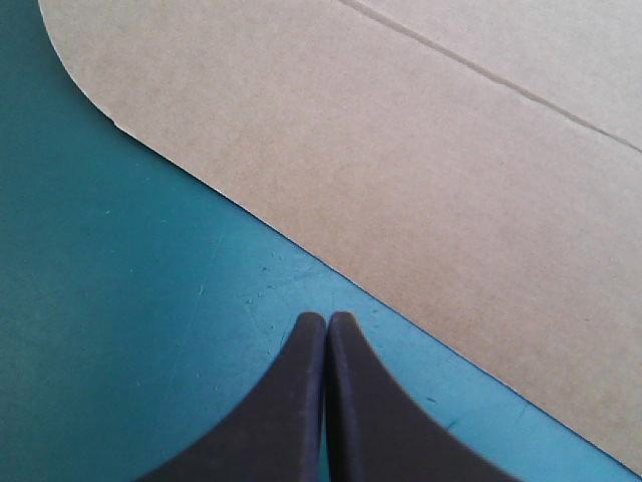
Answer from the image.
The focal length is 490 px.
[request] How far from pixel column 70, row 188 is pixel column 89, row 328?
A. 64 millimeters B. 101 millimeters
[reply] A
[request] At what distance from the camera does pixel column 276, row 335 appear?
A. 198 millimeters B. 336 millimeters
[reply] A
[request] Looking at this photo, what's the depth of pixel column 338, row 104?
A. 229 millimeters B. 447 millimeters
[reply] A
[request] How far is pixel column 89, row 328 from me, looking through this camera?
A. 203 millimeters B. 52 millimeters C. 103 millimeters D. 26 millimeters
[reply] A
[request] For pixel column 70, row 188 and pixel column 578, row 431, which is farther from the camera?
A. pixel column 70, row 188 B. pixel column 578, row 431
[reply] A
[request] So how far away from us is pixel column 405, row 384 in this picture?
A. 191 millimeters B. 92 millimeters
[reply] A
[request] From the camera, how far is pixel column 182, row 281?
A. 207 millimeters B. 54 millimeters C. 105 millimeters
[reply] A
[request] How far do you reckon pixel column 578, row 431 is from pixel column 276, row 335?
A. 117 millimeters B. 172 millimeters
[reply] A
